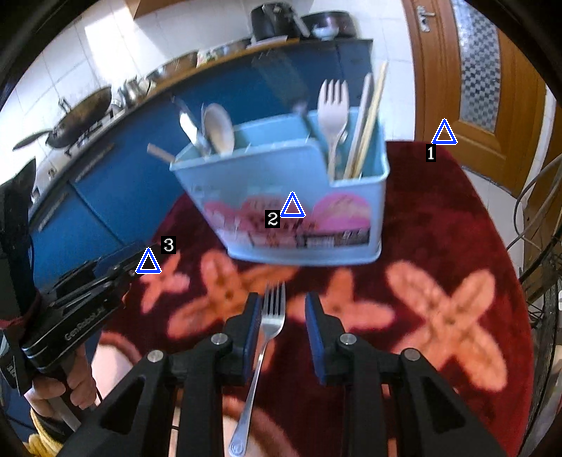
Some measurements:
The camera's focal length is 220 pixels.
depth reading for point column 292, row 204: 17cm
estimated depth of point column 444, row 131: 93cm
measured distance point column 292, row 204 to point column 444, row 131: 145cm
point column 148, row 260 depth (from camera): 15cm
